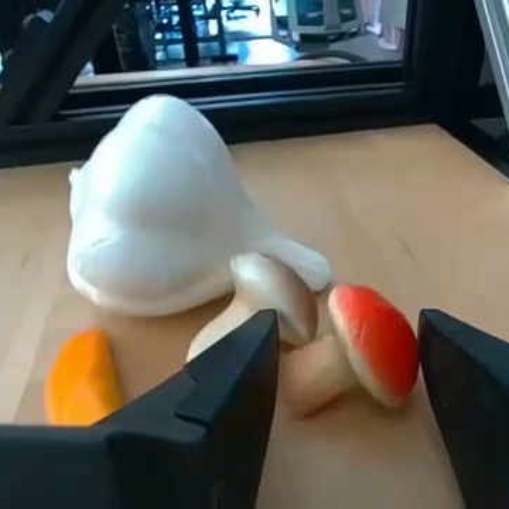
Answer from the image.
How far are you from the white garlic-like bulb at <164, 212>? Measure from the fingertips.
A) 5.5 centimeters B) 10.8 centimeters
A) 5.5 centimeters
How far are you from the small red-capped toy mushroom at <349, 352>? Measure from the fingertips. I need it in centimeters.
1.1 centimeters
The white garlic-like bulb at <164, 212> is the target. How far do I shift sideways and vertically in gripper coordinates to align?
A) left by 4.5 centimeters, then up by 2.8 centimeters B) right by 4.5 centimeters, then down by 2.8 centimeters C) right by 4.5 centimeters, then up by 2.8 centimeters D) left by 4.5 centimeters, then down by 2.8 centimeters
A) left by 4.5 centimeters, then up by 2.8 centimeters
